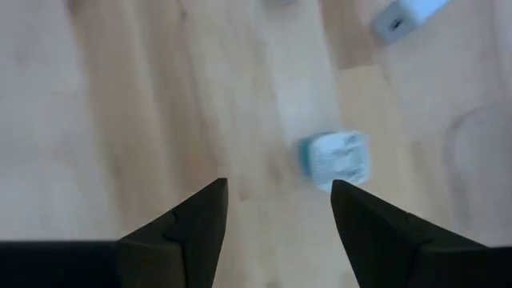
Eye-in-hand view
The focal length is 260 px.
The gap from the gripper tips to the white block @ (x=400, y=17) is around 14.4 cm.
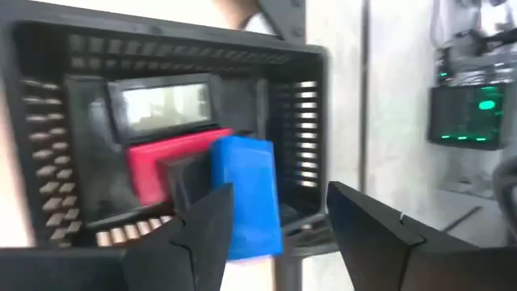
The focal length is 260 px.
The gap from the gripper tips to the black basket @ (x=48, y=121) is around 10.4 cm.
